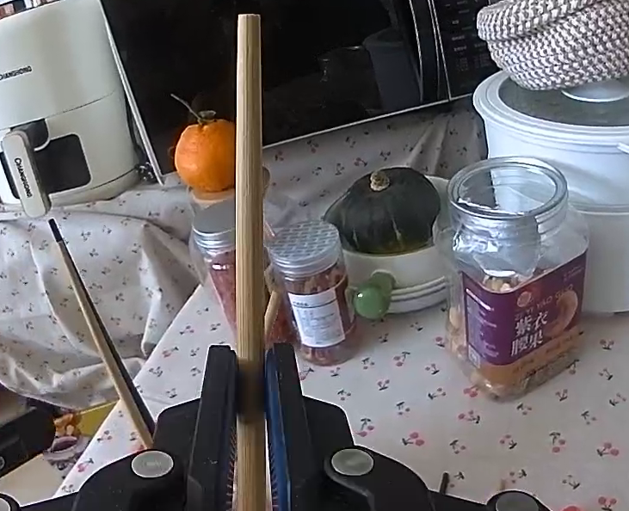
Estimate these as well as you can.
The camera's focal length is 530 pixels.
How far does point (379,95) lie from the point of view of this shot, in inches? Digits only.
24.3

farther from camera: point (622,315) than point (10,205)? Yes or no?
No.

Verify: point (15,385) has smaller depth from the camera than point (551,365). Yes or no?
No.

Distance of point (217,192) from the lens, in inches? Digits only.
20.7

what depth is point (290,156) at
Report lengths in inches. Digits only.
26.2

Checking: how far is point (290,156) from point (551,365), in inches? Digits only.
16.3

